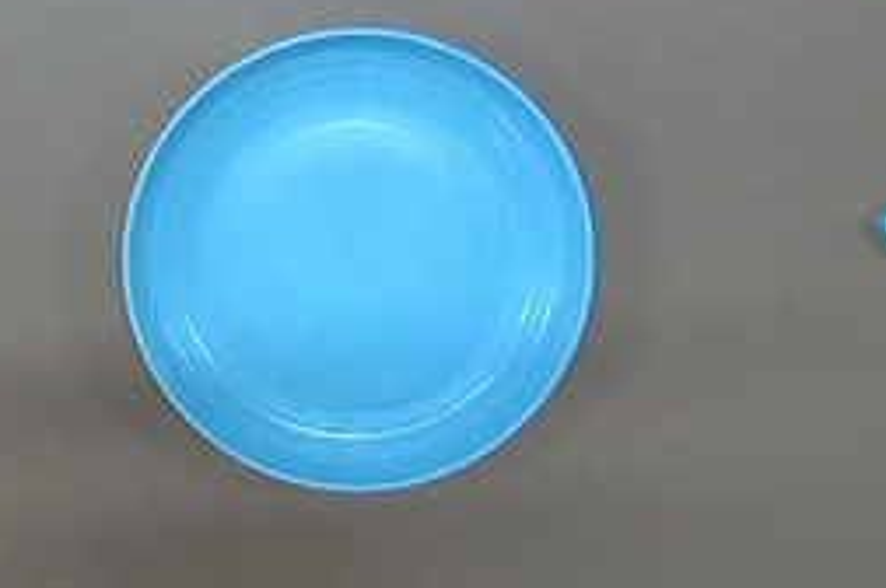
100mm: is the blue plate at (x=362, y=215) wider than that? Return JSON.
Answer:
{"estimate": true}
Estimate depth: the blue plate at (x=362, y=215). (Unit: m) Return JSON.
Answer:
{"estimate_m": 0.587}
